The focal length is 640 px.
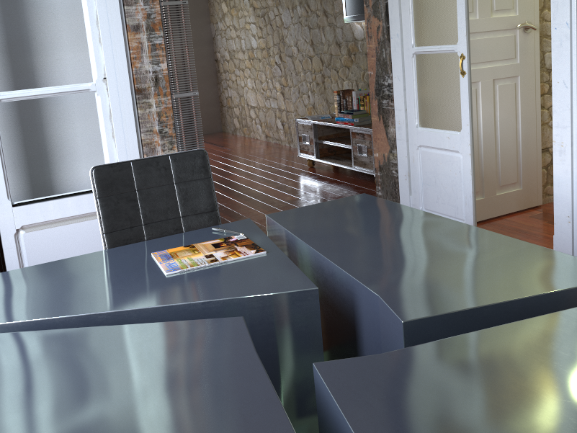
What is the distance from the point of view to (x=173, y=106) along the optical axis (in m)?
2.80

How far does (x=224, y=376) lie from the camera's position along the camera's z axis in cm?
125

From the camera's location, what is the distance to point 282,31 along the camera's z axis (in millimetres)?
7484

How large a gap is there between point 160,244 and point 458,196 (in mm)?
1888

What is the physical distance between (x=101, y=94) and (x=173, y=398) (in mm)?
1800

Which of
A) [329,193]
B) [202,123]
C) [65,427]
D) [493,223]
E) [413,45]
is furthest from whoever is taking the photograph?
[202,123]

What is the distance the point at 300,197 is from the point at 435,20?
2.30 metres

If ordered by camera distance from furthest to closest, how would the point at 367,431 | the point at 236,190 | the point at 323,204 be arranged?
the point at 236,190 → the point at 323,204 → the point at 367,431

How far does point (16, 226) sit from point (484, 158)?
2.85 meters

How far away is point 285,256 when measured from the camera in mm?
1886

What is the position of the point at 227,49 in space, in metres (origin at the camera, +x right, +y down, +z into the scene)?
(-0.89, -2.42, 9.08)

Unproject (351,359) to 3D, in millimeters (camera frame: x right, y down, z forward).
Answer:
(123, 277, 1268)

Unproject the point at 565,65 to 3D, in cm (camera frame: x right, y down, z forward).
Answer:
(115, -63, 262)

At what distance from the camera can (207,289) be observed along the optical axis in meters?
1.69

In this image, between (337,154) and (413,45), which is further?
(337,154)

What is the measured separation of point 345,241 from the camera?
1.97m

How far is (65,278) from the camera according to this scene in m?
1.87

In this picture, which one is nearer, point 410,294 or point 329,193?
point 410,294

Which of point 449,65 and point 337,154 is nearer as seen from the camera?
point 449,65

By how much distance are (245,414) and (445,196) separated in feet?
8.61

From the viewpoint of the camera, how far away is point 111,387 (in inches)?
49.2

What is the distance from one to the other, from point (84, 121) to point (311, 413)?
1.90m

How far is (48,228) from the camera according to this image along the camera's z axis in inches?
106
